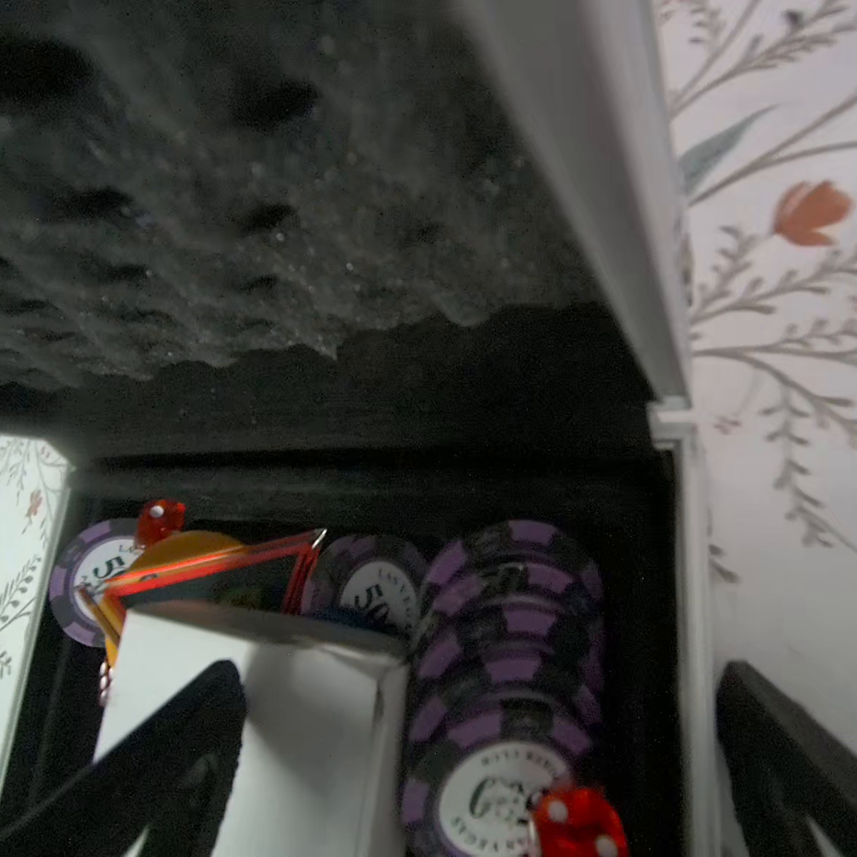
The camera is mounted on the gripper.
gripper-frame offset to the lid at (211,230): left by 3.3 cm, then up by 8.1 cm, then back by 0.2 cm
